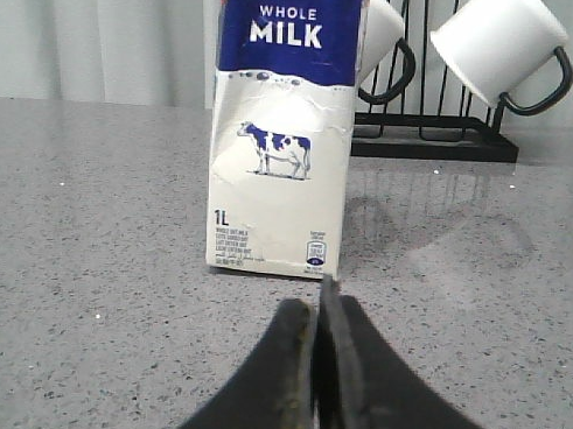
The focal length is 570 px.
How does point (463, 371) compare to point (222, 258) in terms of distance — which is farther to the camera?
point (222, 258)

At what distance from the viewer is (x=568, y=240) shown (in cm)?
39.2

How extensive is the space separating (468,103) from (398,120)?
0.08 meters

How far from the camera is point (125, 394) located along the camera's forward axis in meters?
0.24

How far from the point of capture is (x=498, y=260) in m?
0.36

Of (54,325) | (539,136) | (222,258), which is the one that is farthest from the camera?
(539,136)

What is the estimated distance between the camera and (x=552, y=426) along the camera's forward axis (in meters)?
0.23

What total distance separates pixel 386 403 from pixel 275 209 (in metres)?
0.23

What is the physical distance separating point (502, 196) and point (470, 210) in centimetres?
5.1

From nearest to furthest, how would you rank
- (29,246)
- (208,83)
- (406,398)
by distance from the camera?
(406,398)
(29,246)
(208,83)

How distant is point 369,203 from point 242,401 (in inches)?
14.78

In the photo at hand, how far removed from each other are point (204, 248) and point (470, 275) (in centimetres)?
16.2

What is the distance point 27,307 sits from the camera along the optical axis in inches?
11.50

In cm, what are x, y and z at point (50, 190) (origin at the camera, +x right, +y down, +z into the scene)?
(-17.4, -1.8, 43.7)

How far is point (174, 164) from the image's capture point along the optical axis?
508 mm

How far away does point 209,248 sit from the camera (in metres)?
0.32

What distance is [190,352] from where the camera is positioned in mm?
261

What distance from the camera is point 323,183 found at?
0.970 ft

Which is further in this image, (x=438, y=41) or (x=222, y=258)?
(x=438, y=41)

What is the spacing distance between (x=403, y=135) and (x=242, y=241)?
36.3 cm

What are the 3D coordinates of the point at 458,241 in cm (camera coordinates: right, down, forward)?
(11.6, 1.8, 38.3)

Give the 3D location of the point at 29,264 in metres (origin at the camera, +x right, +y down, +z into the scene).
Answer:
(-0.143, 0.028, 0.332)

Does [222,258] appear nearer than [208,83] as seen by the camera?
Yes
